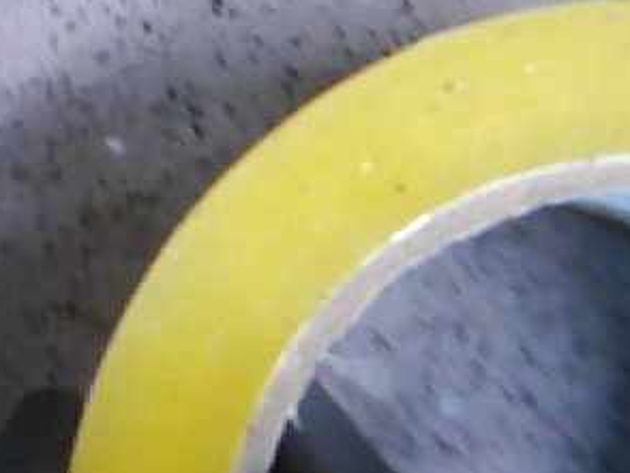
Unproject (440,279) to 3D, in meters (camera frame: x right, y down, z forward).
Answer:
(0.018, 0.006, 0.157)

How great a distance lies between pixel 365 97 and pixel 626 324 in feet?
0.252

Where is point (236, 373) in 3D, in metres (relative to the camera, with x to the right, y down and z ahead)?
(-0.007, 0.012, 0.092)

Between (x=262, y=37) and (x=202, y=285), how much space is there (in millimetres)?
72

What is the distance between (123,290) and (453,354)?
4.9 centimetres

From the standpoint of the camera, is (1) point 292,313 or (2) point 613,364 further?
(2) point 613,364

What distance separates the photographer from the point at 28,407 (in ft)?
0.335

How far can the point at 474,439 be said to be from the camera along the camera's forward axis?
0.158m

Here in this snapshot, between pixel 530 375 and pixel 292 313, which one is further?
pixel 530 375

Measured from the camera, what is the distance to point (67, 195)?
0.154 metres

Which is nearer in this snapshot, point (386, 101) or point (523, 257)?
point (386, 101)

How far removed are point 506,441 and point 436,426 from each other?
10mm

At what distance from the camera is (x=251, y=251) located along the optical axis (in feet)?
0.303

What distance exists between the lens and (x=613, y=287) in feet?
0.508

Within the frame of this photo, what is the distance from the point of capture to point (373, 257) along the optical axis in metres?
0.093

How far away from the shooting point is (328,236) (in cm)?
9.3

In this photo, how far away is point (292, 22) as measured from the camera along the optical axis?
6.13 inches

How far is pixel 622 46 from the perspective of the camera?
0.096 metres

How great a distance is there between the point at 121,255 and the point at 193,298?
64 mm

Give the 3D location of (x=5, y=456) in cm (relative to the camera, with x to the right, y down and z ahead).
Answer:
(-2.7, 2.0, 9.2)
